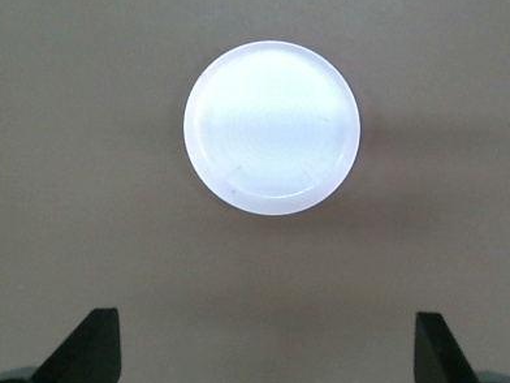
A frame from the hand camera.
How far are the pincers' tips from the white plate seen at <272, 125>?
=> about 15.3 in
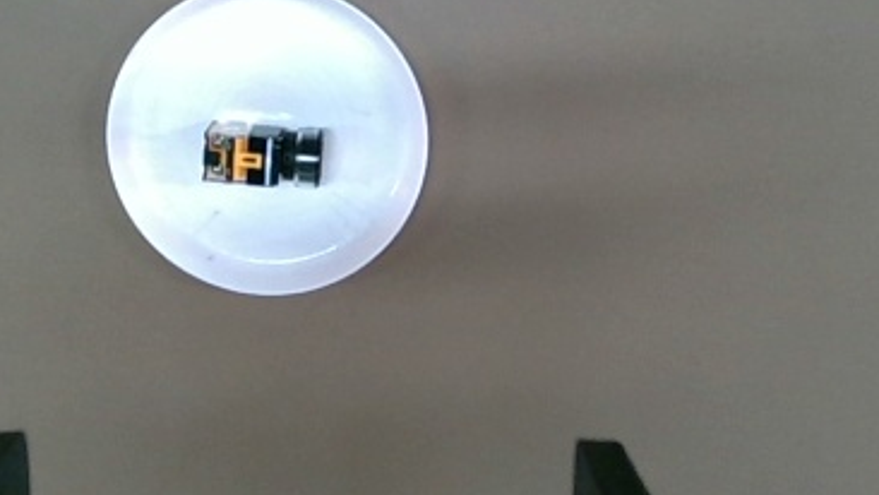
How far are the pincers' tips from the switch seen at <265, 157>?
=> about 14.2 in
